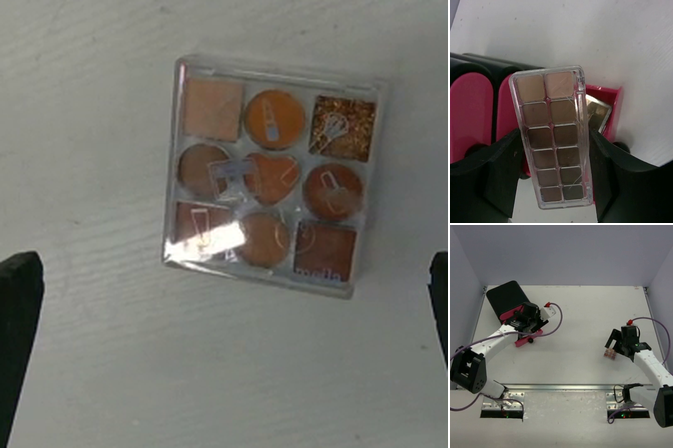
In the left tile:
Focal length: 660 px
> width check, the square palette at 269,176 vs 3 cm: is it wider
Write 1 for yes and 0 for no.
1
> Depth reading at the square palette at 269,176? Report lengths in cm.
20.7
